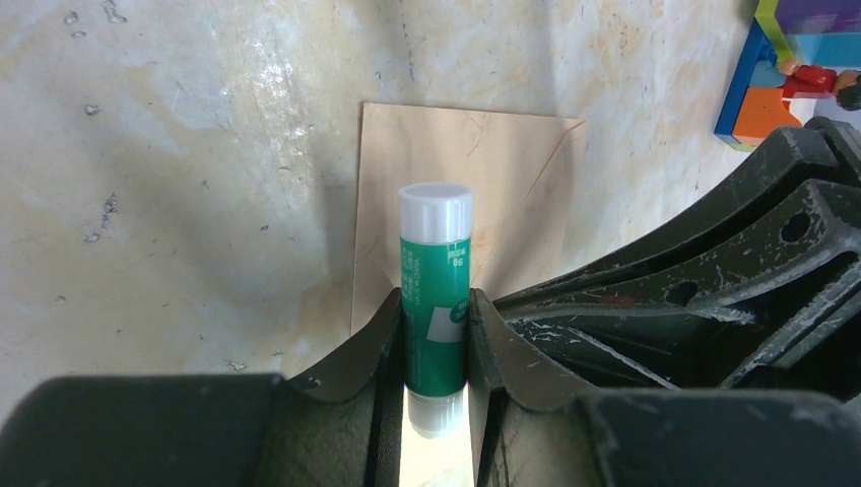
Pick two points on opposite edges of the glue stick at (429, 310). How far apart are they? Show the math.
True size ≈ 1.7 cm
Endpoints: (404, 310), (466, 310)
Size in pixels = 466 − 404 = 62 px
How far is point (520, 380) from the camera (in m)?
0.08
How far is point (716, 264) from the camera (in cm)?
12.2
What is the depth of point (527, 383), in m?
0.08
